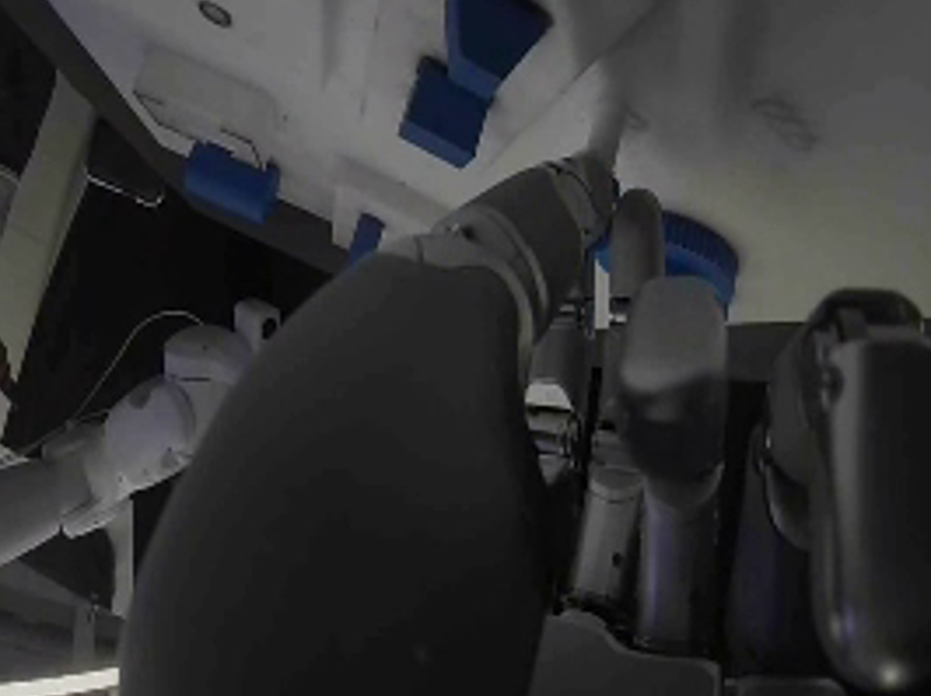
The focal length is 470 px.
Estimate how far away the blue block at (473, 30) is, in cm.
8.6
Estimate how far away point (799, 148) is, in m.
0.095
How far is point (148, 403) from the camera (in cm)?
38.9
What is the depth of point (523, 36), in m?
0.086
